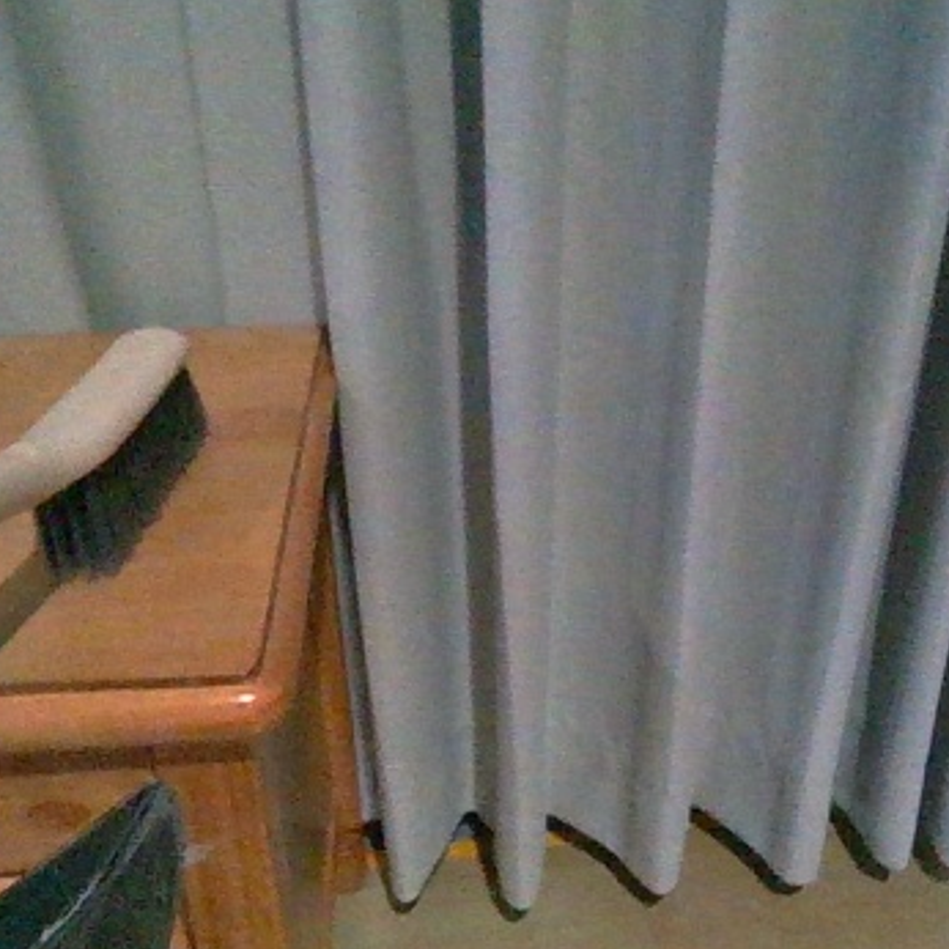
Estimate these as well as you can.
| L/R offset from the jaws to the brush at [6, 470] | left by 19.4 centimeters |
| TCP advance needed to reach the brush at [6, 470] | 27.6 centimeters |
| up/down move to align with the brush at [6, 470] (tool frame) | down by 8.9 centimeters |
